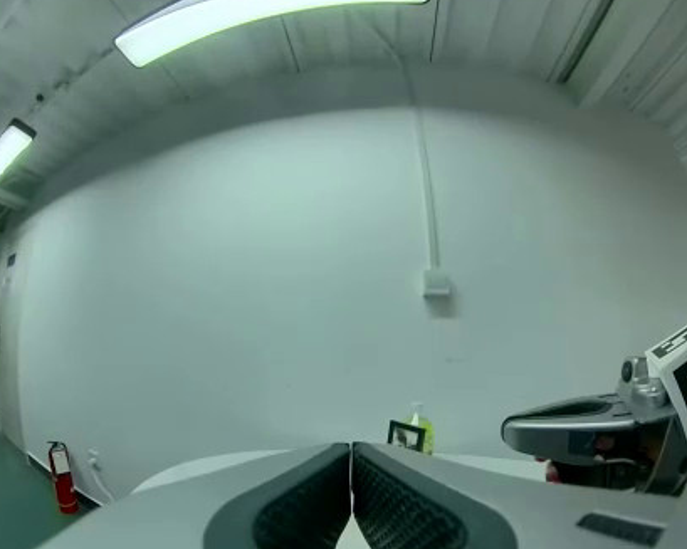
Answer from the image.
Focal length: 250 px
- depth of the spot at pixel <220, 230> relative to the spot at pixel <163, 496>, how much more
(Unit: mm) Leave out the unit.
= 1023
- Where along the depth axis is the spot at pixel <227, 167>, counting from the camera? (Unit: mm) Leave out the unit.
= 1168
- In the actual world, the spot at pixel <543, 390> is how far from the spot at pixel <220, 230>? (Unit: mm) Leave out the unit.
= 1450
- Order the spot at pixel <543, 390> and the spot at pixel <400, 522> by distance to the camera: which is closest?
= spot at pixel <400, 522>
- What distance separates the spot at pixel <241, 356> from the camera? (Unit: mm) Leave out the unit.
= 907
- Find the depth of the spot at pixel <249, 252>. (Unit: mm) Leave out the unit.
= 1018
